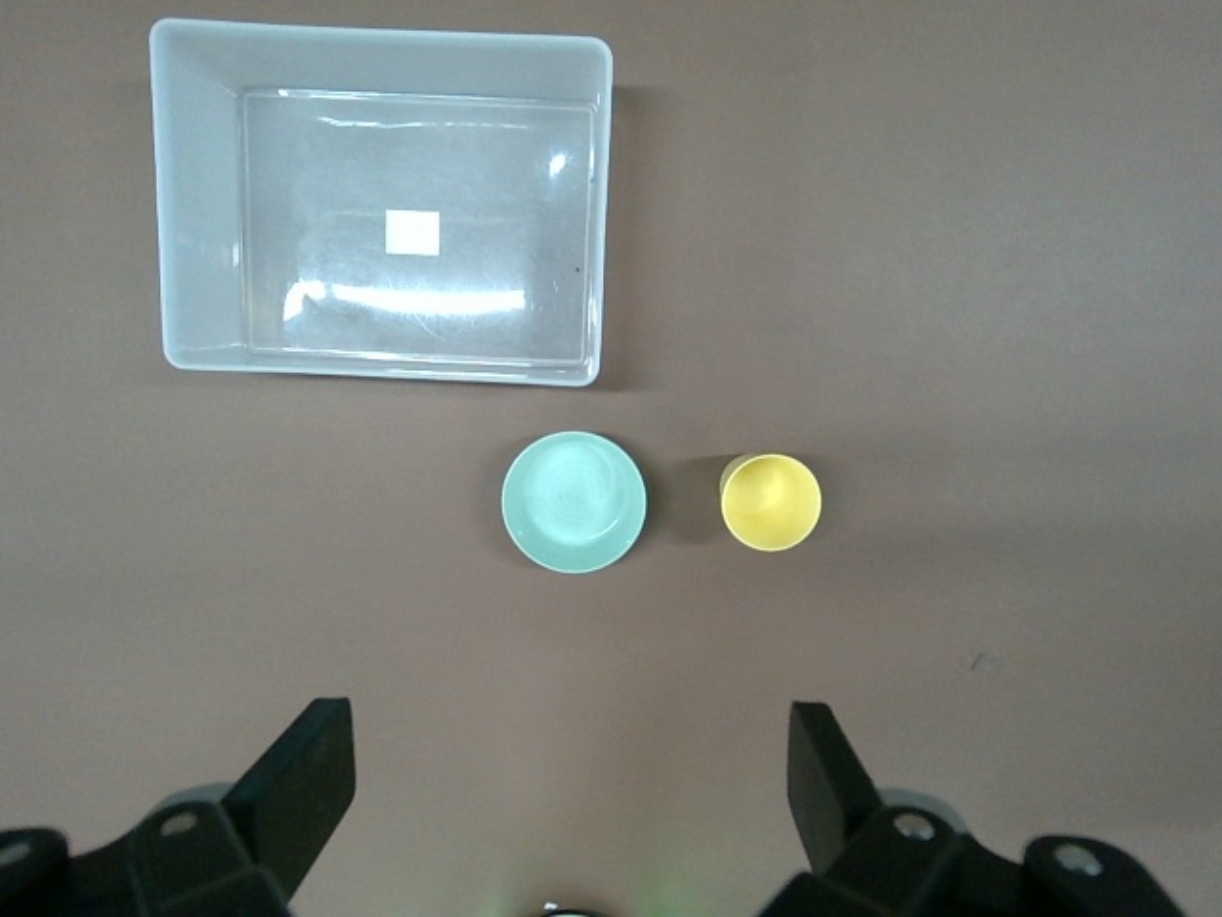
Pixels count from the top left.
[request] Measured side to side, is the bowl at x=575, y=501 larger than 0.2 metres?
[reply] no
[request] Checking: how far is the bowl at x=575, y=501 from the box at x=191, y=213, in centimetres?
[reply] 37.6
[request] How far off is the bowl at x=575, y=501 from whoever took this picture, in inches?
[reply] 25.9
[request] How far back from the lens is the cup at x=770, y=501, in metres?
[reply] 0.631
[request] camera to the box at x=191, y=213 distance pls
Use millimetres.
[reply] 555
